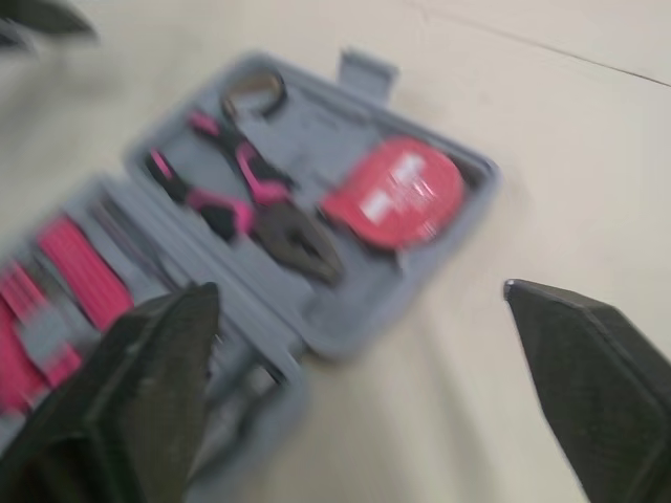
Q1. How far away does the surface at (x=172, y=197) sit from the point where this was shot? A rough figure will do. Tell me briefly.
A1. Somewhere near 235 millimeters.

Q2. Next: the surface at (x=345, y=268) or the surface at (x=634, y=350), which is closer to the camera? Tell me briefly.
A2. It's the surface at (x=634, y=350).

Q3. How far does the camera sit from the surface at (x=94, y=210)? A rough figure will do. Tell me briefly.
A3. It's 245 millimeters away.

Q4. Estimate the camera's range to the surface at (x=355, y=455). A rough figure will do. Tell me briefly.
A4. Looks like 166 millimeters.

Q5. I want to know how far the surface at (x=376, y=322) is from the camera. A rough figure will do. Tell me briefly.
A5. 190 millimeters from the camera.

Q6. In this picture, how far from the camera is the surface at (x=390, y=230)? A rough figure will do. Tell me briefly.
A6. About 193 millimeters.

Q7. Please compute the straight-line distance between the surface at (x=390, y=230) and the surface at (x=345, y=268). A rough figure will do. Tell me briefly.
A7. Approximately 29 millimeters.

